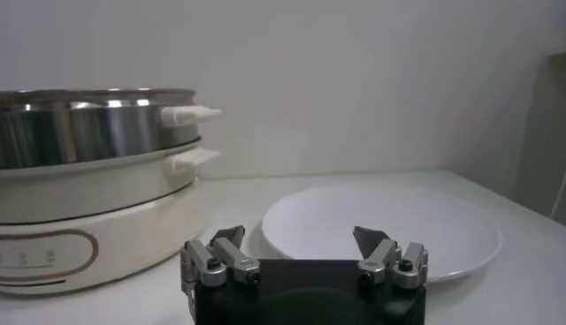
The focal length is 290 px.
Prompt: Could you estimate how far the steamer at pixel column 97, row 141 is from the camera? A rough figure will do.
Response: 12 inches.

Prompt: Could you estimate how far the spot at pixel column 376, row 157 is from the camera? A rough figure will do.
Response: 30 inches.

Prompt: Could you estimate how far the spot at pixel column 541, row 30 is from the camera? A rough figure will do.
Response: 27 inches.

Prompt: Could you estimate how far the spot at pixel column 127, row 146 is from the camera? A rough figure will do.
Response: 13 inches.

Prompt: Could you estimate how far the spot at pixel column 442, row 233 is from the camera? A rough figure will do.
Response: 16 inches.

Prompt: Could you estimate how far the spot at pixel column 365, row 130 is from the camera? A rough figure will do.
Response: 29 inches.

Prompt: Tell me how far into the scene the spot at pixel column 342, row 69 sits, measured from the camera. A rough figure will do.
Response: 28 inches.

